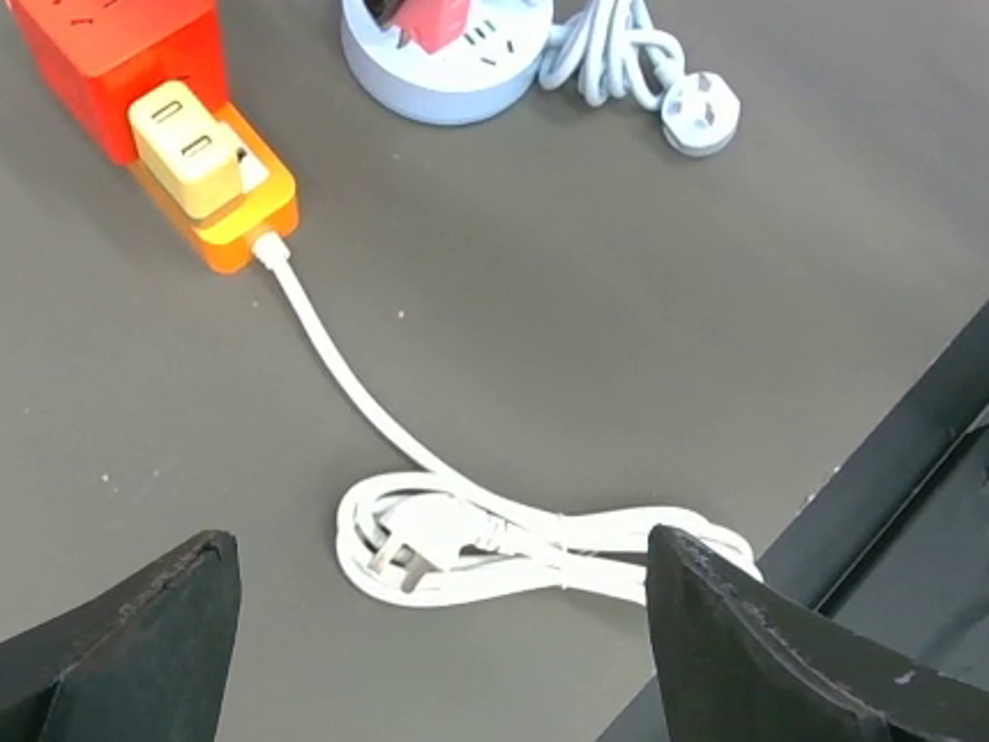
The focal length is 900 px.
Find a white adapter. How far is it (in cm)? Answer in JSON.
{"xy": [476, 77], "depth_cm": 41.3}
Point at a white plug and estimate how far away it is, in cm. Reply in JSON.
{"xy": [701, 104], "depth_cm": 43.0}
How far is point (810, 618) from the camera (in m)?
0.10
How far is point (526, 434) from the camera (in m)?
0.41
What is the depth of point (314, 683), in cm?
37.3
